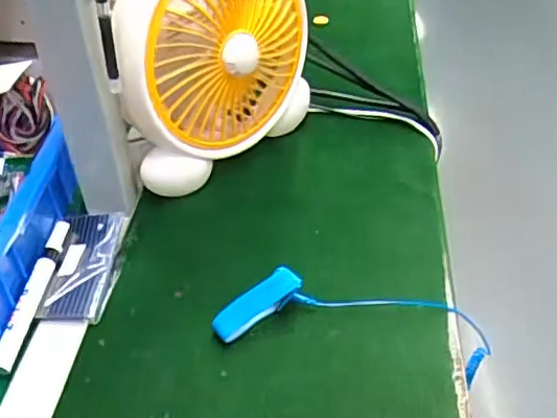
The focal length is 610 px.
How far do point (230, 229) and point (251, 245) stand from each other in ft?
0.088

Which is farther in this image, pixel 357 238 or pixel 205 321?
pixel 357 238

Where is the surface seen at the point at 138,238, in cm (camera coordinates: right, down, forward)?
(-12.8, 2.7, 56.4)

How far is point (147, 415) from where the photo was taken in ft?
1.465

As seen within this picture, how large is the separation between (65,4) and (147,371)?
0.906ft

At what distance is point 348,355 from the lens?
0.479m

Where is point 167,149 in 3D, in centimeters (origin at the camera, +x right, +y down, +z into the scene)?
(-10.3, -5.5, 57.8)

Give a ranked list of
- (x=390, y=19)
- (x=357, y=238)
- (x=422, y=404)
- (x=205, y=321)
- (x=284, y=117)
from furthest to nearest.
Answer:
(x=390, y=19), (x=284, y=117), (x=357, y=238), (x=205, y=321), (x=422, y=404)

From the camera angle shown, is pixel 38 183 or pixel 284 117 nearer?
pixel 38 183

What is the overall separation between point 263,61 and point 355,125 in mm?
154

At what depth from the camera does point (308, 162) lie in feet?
2.140

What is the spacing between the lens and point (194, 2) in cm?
52.5

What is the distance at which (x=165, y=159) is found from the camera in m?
0.582

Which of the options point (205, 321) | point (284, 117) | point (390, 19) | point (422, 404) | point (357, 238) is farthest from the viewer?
point (390, 19)

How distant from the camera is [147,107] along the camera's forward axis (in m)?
0.529

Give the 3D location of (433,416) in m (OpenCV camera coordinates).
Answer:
(0.112, 0.151, 0.442)

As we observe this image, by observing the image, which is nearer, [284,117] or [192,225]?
[192,225]

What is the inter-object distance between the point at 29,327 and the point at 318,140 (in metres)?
0.349

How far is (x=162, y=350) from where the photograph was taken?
483 mm

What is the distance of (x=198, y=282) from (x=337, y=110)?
0.292 metres

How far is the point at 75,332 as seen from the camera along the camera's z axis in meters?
0.497

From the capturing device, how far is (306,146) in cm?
67.4
